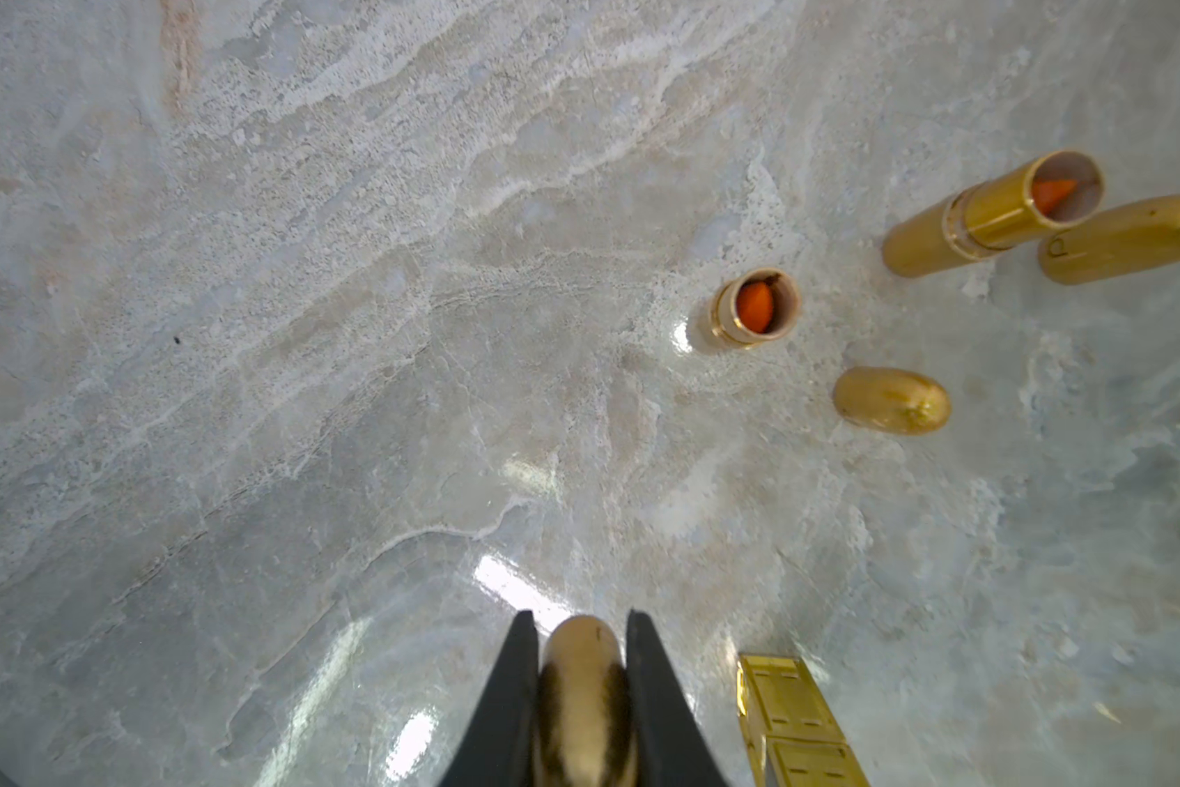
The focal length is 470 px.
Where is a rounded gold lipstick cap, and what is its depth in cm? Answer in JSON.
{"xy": [580, 667], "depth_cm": 7.5}
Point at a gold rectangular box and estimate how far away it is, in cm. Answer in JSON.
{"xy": [790, 712], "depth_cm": 14.2}
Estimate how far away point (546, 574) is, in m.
0.177
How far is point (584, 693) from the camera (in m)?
0.071
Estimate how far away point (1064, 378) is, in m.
0.156
